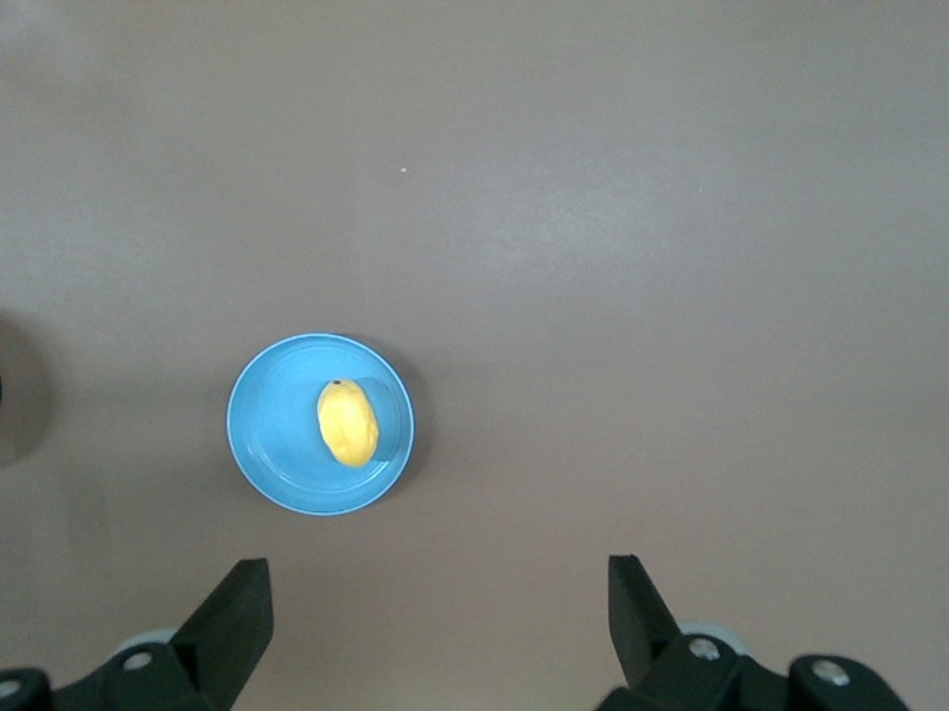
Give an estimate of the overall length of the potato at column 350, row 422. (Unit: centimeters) 8.8 cm.
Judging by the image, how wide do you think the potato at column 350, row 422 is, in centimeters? 5.4 cm.
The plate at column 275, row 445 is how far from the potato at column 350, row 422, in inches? 4.6 in.
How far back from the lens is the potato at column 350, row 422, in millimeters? 562 mm.
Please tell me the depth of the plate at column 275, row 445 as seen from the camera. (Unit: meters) 0.622 m.
